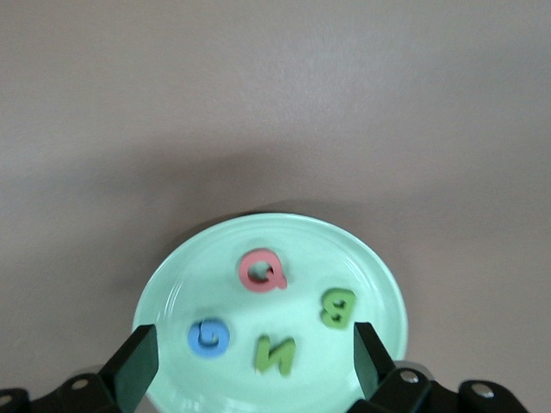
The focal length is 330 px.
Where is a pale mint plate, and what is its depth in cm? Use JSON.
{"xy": [195, 287], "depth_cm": 25.0}
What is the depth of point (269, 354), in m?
0.266
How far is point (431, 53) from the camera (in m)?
0.224
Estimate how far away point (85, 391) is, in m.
0.100
